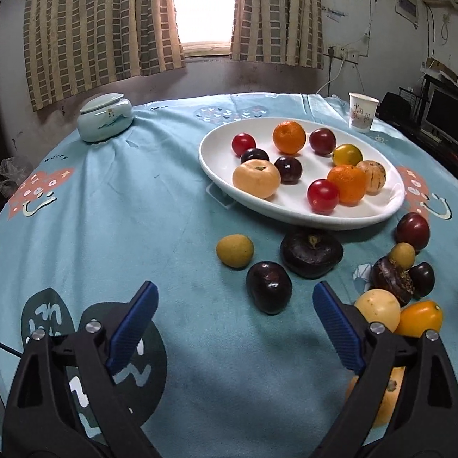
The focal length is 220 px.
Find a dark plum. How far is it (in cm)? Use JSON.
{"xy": [268, 287], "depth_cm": 12.8}
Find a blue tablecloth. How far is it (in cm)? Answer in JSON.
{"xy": [101, 225], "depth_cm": 19.3}
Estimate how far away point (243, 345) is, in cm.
12.2
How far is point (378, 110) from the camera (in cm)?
94.3
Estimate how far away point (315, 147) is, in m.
0.28
